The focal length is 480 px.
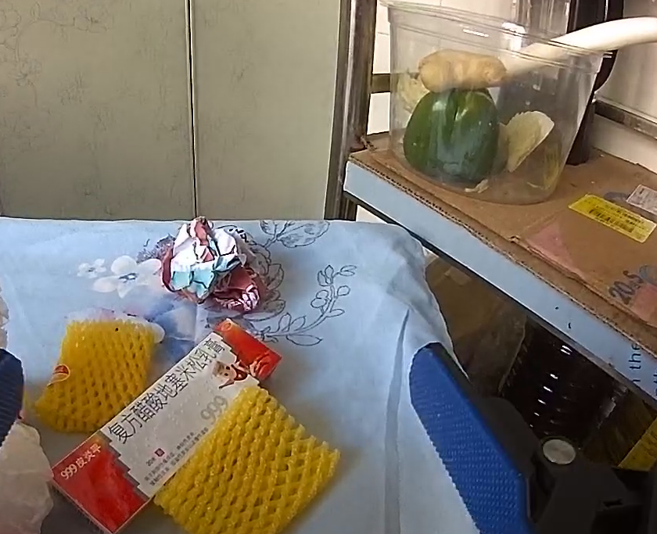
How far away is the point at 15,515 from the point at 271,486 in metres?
0.110

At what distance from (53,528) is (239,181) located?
89.3cm

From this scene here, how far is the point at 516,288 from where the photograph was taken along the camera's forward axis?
0.376m

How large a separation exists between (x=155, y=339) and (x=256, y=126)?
755mm

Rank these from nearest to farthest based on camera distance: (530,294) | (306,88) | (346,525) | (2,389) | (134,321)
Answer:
(2,389) → (346,525) → (134,321) → (530,294) → (306,88)

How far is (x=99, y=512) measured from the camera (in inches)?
6.56

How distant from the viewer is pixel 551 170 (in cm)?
41.4

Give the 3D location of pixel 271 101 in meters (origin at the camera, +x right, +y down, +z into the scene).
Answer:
(-0.112, -0.343, 0.953)

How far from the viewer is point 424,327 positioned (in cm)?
31.7

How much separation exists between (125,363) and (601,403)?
0.652 meters

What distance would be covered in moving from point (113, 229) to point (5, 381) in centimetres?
29.5

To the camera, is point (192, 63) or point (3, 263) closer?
point (3, 263)

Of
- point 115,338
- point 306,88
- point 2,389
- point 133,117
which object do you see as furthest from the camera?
point 306,88

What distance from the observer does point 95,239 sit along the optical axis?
1.156 feet

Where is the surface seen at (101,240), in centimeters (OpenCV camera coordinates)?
(-18.0, -1.9, 35.3)

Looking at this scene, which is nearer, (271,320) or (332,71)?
(271,320)

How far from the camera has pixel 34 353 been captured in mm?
259

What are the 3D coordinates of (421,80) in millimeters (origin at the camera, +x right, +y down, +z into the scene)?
(93, -170, 424)

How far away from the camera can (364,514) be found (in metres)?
0.208

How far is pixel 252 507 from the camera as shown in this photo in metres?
0.192

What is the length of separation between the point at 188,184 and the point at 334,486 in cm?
81.2

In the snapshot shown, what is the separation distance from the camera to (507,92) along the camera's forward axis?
38.1cm
